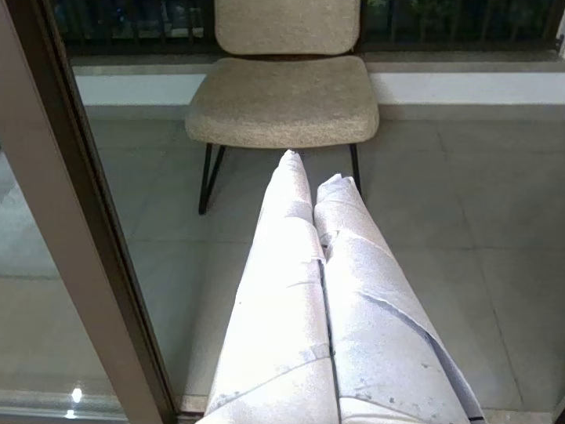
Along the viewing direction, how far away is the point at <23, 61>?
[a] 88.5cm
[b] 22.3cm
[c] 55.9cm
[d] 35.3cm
[c]
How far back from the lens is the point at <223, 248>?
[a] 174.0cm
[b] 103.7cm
[a]
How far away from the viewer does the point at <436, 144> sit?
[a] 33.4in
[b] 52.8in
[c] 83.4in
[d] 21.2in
[c]
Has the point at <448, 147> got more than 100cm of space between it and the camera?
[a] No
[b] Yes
[b]
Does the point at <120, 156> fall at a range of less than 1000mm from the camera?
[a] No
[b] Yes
[a]
